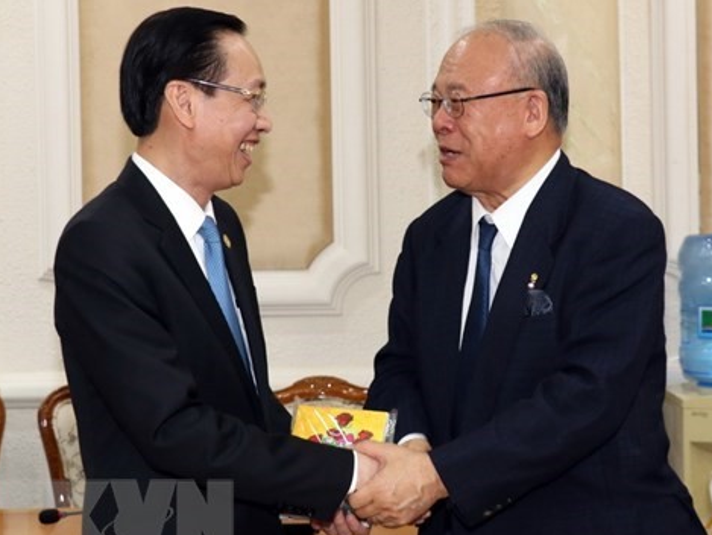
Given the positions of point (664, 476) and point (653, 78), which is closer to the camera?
point (664, 476)

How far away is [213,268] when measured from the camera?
2.60m

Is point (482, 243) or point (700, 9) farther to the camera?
point (700, 9)

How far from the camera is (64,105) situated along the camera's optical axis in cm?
517

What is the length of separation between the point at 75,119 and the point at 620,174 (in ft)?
6.66

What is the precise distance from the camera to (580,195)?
2675 millimetres

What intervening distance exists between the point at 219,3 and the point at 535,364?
9.72 feet

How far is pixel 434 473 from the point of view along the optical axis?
2602 millimetres

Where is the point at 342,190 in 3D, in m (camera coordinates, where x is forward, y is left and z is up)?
(5.18, 0.05, 0.29)

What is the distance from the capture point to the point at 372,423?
2.80m

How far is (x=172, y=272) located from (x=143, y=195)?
6.7 inches

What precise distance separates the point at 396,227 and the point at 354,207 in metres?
0.18

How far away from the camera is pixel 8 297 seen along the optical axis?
17.3ft

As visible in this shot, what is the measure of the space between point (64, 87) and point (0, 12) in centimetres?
39

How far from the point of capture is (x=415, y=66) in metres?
5.16

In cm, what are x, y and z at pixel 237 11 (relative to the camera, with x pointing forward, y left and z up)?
(516, 44, 96)

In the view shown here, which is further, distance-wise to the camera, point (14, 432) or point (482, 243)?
point (14, 432)

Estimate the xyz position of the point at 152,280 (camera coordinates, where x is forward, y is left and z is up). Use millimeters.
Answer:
(2380, 350, -22)

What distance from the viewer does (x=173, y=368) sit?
2.35 metres

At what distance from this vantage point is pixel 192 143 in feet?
8.49

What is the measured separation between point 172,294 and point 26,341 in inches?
120
